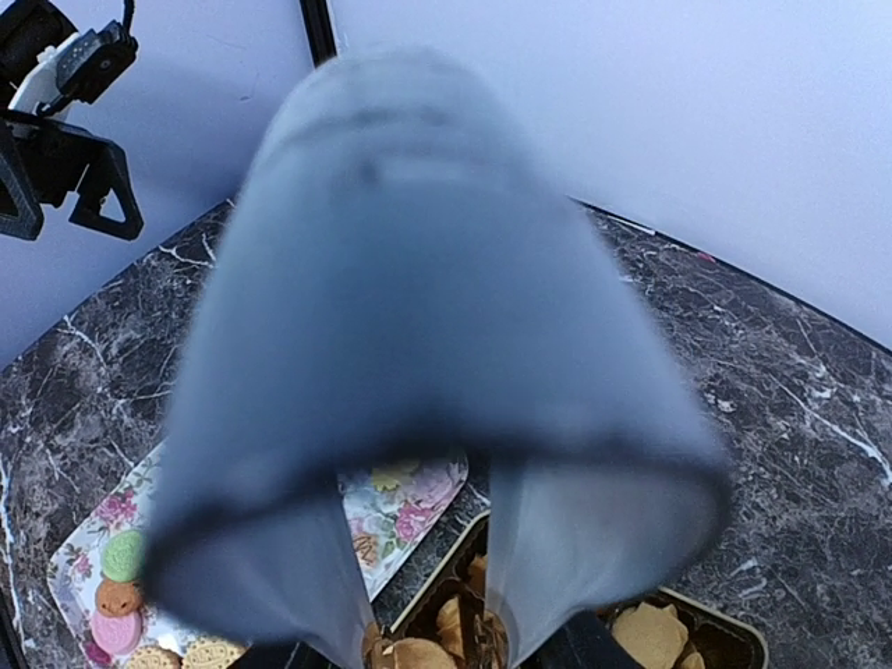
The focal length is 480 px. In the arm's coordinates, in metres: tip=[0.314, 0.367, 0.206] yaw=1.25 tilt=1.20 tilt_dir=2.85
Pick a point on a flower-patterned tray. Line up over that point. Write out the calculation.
Flower-patterned tray: pixel (395, 505)
Going straight down, the gripper lands at: (462, 655)
Offset right in the image ≈ -0.041 m
Offset up in the image ≈ 0.099 m
Image right, in the arm's axes = (cos(yaw), sin(yaw)) = (cos(1.25), sin(1.25)) = (0.315, 0.949)
Image up, in the arm's axes = (-sin(yaw), cos(yaw)) = (-0.949, 0.315)
Move = offset right × image right + offset up × image up = -0.041 × (0.315, 0.949) + 0.099 × (-0.949, 0.315) = (-0.107, -0.008) m
Goal = tip + move = (0.314, 0.367) + (-0.107, -0.008) = (0.207, 0.359) m
Length of the move = √((-0.107)² + (-0.008)²) = 0.107 m
Lined up already (within 0.02 m)? 0.107 ≥ 0.02, so no
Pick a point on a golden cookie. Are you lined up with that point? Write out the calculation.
Golden cookie: pixel (212, 648)
Going straight down, the gripper lands at: (462, 655)
Offset right in the image ≈ -0.153 m
Offset up in the image ≈ -0.009 m
Image right, in the arm's axes = (cos(yaw), sin(yaw)) = (cos(1.25), sin(1.25)) = (0.315, 0.949)
Image up, in the arm's axes = (-sin(yaw), cos(yaw)) = (-0.949, 0.315)
Move = offset right × image right + offset up × image up = -0.153 × (0.315, 0.949) + (-0.009) × (-0.949, 0.315) = (-0.040, -0.148) m
Goal = tip + move = (0.314, 0.367) + (-0.040, -0.148) = (0.274, 0.219) m
Length of the move = √((-0.040)² + (-0.148)²) = 0.153 m
Lined up (within 0.02 m)? 0.153 ≥ 0.02, so no
